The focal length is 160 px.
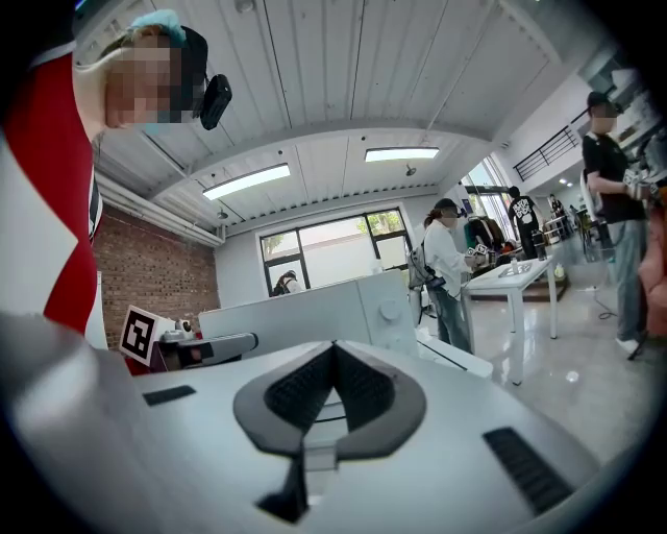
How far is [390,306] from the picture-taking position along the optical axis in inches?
10.76

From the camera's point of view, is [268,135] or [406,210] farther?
[406,210]

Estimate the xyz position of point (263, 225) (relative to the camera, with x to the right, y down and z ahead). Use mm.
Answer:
(-1568, -866, 3275)

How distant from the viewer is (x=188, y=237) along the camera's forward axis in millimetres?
2395

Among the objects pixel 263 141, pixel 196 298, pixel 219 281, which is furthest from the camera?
pixel 219 281

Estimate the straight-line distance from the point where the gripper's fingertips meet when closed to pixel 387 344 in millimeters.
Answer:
212

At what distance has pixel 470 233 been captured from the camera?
3.117 m

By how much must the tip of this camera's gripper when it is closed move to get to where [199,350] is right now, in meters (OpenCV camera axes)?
(-0.154, 0.051, 0.034)

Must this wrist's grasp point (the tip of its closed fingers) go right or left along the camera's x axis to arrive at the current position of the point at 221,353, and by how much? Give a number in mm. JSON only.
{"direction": "left", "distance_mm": 130}

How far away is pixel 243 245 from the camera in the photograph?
3.355 metres

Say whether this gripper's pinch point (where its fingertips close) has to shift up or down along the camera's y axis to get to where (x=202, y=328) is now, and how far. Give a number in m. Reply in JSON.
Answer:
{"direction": "down", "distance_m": 0.078}

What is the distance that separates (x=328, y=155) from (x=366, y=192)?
1.500 metres

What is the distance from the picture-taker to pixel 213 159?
1.410 m

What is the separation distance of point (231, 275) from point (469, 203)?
652.6cm

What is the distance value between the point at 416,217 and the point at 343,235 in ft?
5.932

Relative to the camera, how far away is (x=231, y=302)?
3.151m

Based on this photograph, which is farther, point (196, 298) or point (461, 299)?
point (196, 298)

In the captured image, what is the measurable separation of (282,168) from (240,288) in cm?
272.9

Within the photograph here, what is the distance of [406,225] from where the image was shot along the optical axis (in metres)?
3.508

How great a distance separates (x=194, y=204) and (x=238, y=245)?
1391mm

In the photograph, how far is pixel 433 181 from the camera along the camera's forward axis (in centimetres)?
333.4

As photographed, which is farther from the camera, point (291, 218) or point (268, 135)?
point (291, 218)

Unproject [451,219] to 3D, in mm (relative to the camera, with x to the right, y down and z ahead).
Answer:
(987, -378, 1108)

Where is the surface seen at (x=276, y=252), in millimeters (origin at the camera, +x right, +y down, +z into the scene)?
(-1328, -275, 3541)

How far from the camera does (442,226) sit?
1.094m

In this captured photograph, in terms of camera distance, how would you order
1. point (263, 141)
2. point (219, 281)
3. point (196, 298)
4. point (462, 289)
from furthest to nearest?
1. point (219, 281)
2. point (196, 298)
3. point (263, 141)
4. point (462, 289)

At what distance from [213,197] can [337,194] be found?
231.1 centimetres
